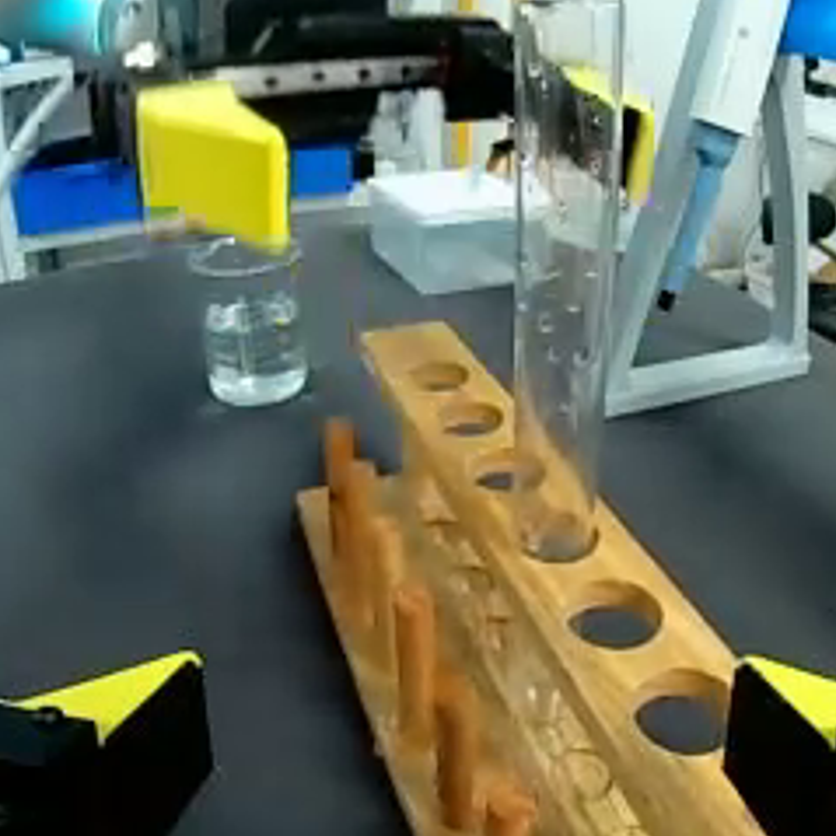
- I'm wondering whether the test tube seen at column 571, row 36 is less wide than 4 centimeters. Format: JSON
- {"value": true}
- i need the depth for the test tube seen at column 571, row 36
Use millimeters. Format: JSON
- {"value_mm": 113}
